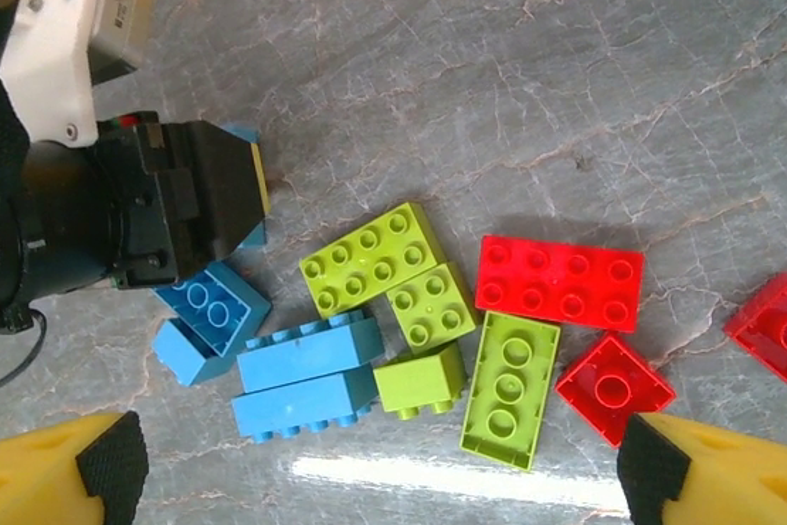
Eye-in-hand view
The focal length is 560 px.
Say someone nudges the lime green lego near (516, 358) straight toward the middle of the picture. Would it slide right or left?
Left.

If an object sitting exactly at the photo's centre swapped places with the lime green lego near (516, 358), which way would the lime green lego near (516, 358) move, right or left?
Left.

